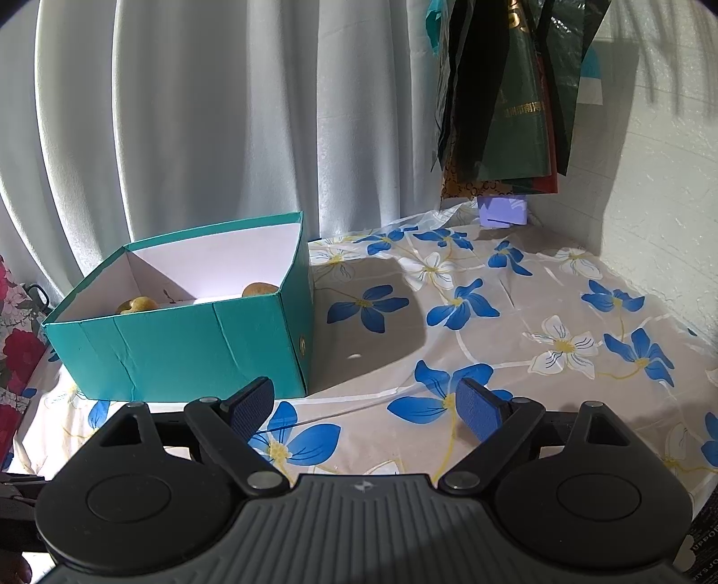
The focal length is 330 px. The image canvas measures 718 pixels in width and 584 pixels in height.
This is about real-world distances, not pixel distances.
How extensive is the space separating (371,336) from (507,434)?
0.961 ft

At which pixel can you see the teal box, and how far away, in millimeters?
[189,346], 253 millimeters

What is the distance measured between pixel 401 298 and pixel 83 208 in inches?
21.22

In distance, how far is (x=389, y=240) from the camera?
1.869 ft

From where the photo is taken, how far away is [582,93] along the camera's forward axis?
0.321 metres

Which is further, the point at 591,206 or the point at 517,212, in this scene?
the point at 591,206

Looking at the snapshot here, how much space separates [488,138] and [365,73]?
0.808 ft

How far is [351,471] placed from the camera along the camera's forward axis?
22.8cm

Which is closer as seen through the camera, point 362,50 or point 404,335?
point 404,335

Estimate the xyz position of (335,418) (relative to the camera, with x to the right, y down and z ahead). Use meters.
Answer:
(-0.023, 0.098, 0.272)

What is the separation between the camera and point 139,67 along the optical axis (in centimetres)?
32.4

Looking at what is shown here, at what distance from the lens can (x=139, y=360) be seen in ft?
0.843

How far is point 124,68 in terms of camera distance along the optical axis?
0.308 metres

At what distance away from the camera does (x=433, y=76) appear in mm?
481

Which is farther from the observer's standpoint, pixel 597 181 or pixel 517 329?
pixel 597 181

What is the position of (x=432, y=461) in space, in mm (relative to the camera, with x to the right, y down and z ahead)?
(53, 119, 228)

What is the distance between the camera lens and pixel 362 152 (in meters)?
0.537

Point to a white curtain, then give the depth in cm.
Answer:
[225,112], 44.3 cm

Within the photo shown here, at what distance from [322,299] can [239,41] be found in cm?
43.7
